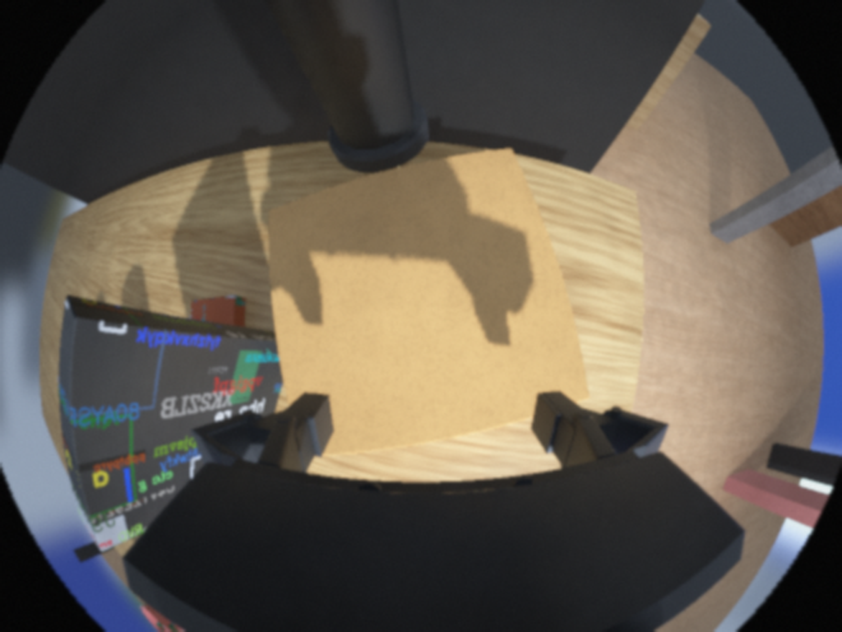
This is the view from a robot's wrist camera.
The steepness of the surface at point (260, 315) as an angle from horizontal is 0 degrees.
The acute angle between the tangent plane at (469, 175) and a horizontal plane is 0 degrees.
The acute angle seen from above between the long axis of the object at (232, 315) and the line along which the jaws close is 2 degrees.
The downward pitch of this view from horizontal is 81 degrees.
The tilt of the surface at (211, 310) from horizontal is 0 degrees.
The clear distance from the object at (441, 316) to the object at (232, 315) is 0.05 meters.
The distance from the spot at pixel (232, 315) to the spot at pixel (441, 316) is 0.17 meters.
